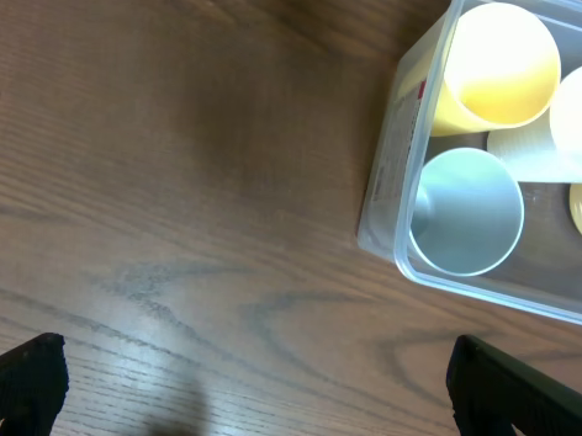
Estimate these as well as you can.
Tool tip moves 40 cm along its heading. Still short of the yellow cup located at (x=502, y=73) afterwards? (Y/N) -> N
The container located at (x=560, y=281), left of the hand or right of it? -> right
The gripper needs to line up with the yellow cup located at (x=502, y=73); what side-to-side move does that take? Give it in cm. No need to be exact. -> right: 17 cm
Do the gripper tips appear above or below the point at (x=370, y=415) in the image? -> above
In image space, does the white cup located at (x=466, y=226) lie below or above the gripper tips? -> above
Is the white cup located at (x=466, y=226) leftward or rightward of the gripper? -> right
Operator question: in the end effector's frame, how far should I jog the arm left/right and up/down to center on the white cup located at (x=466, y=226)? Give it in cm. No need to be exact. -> right: 15 cm; down: 6 cm
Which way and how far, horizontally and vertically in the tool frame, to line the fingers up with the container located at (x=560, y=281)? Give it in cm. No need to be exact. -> right: 26 cm; down: 13 cm
